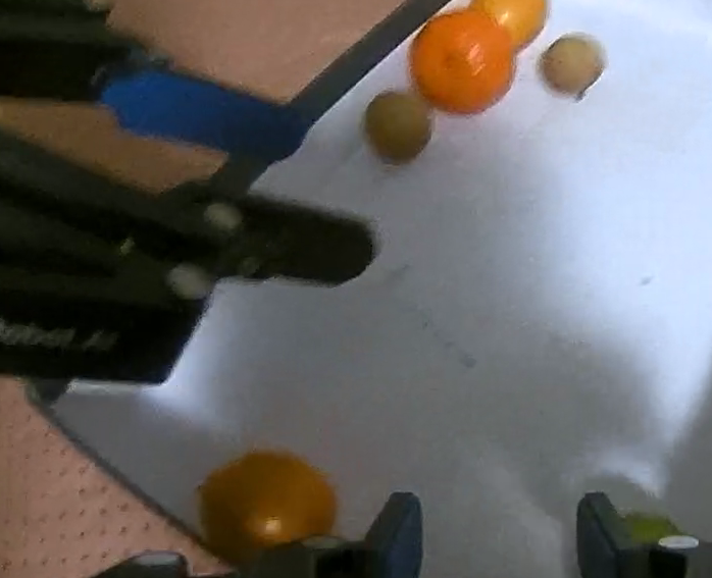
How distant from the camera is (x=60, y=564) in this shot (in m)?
0.197

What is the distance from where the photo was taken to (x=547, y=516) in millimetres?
188

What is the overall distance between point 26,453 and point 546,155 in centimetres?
20.4

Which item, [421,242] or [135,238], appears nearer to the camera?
[135,238]

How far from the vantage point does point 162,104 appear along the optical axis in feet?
0.619

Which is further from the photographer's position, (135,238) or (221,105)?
(221,105)

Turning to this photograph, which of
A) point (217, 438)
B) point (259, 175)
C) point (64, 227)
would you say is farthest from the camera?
point (259, 175)

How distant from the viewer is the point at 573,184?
0.836ft

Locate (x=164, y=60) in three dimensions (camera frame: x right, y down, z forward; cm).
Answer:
(-5.1, -5.9, 18.8)

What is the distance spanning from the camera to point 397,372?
0.220m

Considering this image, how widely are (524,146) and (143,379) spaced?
0.184 meters

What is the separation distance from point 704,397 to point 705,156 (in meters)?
0.103

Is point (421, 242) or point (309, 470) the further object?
point (421, 242)

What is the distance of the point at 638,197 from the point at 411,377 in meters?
0.104

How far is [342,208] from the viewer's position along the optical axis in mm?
261

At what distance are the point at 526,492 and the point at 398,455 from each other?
3.7 centimetres

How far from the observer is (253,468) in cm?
18.3

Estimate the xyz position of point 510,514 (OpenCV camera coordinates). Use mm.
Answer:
(39, 59, 190)

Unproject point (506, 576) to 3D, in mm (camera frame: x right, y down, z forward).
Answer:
(37, 73, 180)

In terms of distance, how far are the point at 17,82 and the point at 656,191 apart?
20.5cm

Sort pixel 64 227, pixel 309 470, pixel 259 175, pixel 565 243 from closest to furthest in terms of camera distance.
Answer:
pixel 64 227 → pixel 309 470 → pixel 565 243 → pixel 259 175

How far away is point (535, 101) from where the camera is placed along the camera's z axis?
282 mm

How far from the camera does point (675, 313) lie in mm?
219
